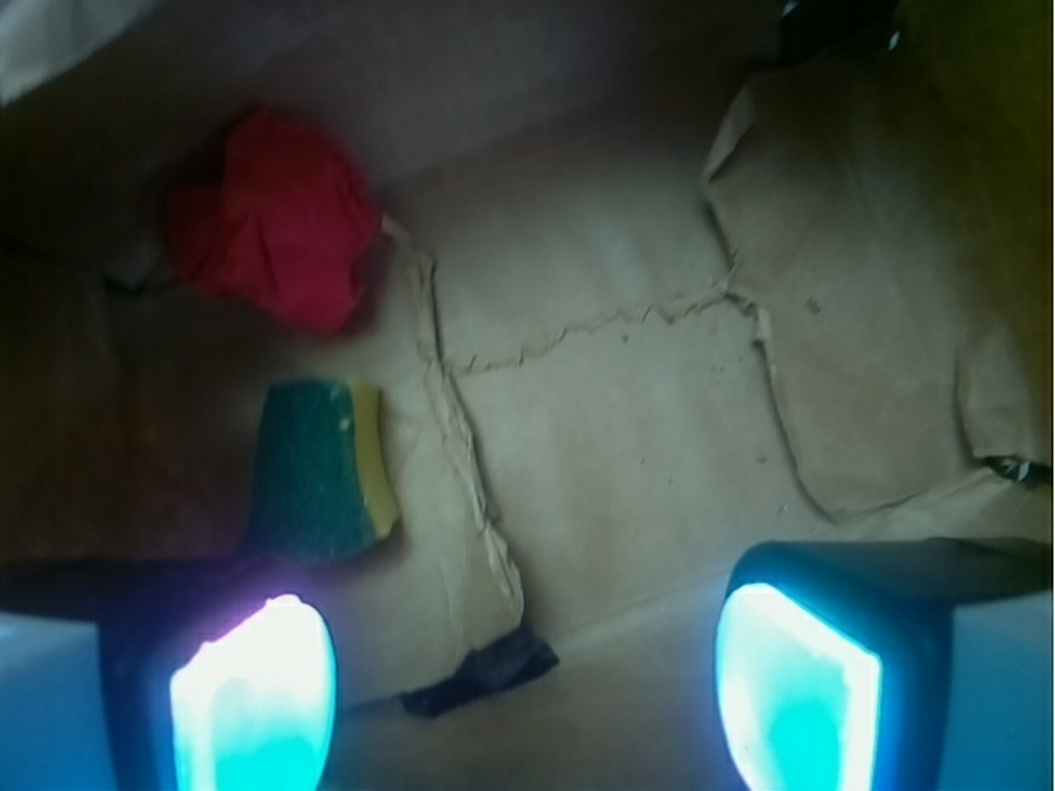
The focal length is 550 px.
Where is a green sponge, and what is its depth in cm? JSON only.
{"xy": [323, 501], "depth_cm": 14.9}
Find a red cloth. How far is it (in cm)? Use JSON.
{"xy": [276, 238], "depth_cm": 13.8}
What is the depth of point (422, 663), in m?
0.167
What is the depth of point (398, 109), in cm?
16.7
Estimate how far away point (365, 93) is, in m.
0.158
